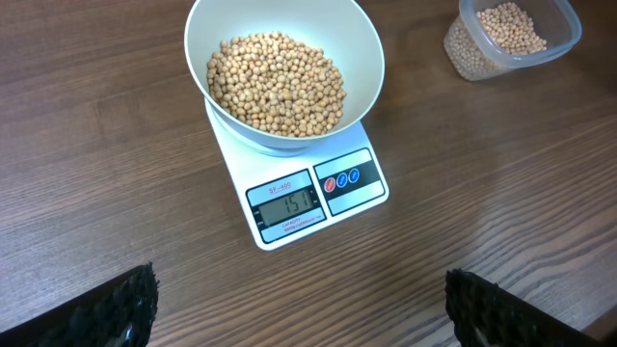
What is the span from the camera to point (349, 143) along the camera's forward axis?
33.7 centimetres

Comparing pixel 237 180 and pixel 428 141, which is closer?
pixel 237 180

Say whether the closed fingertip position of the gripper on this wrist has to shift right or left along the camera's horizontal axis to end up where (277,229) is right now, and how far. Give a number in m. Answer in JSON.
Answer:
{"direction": "left", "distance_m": 0.030}

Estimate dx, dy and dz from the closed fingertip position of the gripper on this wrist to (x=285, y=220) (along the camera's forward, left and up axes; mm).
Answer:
(211, 22, -11)

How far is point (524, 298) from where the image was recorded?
357 millimetres

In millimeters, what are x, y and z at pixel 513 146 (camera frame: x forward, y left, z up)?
(415, -272, 37)

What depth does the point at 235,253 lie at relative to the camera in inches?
11.92

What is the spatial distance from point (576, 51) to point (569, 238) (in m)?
0.313

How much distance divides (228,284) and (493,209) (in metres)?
0.319

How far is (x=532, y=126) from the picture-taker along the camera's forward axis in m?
0.432

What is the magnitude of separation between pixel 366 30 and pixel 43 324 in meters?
0.299

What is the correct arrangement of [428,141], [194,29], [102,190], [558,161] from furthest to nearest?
[558,161]
[428,141]
[102,190]
[194,29]

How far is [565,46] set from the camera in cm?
38.6

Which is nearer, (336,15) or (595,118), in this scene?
(336,15)

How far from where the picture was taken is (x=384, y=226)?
343 mm

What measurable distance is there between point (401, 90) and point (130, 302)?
0.385 m

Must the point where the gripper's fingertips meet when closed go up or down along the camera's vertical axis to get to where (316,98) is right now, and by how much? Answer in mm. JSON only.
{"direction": "up", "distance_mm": 108}

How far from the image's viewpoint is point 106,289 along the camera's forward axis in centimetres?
7.5

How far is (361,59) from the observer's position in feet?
0.990

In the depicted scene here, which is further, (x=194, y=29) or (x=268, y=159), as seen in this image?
(x=268, y=159)

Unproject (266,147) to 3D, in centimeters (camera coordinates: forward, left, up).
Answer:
(28.5, 3.9, 2.4)

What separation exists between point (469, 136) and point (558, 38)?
18.3cm

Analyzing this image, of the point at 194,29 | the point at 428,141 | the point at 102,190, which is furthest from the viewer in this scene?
the point at 428,141

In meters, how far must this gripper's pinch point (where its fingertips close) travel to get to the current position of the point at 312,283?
0.229

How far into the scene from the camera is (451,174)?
1.250ft

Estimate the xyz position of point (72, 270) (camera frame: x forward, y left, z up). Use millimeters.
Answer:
(269, 206, -84)

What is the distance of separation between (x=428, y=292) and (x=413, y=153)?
15.8 centimetres
